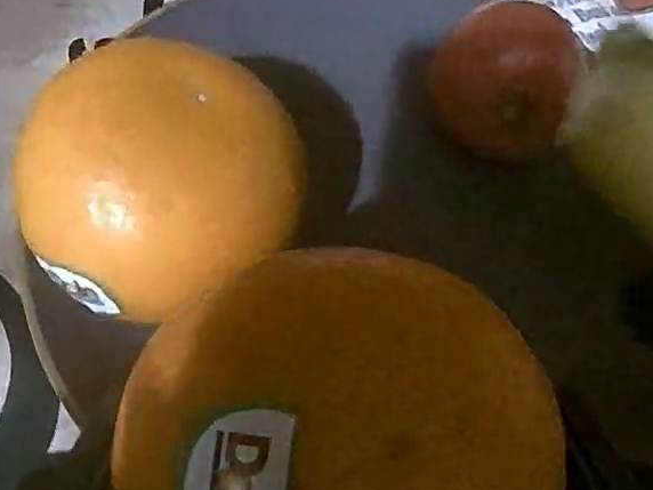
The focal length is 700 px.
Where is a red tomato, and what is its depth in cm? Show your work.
Pixel: (505, 71)
Edge pixels: (474, 152), (530, 1)
Span in the image = √((530 - 474)² + (152 - 1)²) = 161 px
True span ≈ 4.5 cm
Distance = focal length · true span / span in the image = 700 · 4.5 / 161 = 19.6 cm
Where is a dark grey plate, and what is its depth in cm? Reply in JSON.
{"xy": [340, 40], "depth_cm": 21.7}
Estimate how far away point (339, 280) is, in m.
0.092
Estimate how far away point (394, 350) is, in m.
0.084
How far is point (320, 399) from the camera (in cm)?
7.8
